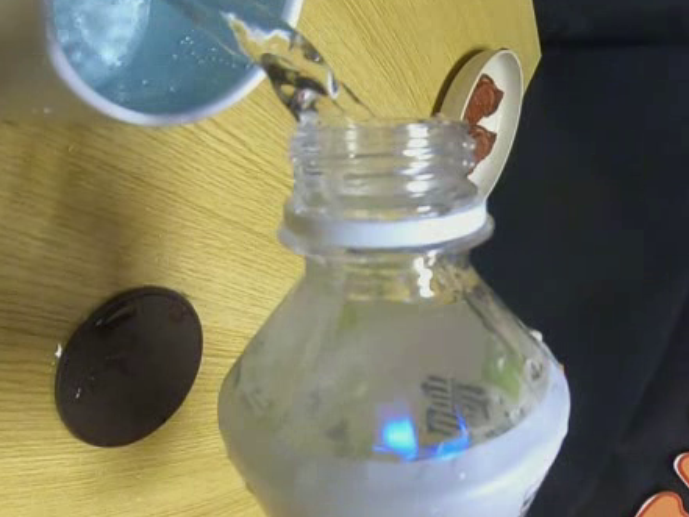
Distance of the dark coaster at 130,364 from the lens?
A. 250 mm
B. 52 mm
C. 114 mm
A
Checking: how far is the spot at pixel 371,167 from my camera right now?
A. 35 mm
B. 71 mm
B
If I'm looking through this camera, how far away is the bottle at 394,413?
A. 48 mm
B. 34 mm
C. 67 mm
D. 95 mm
C
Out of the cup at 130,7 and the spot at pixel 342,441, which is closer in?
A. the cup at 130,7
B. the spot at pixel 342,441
B
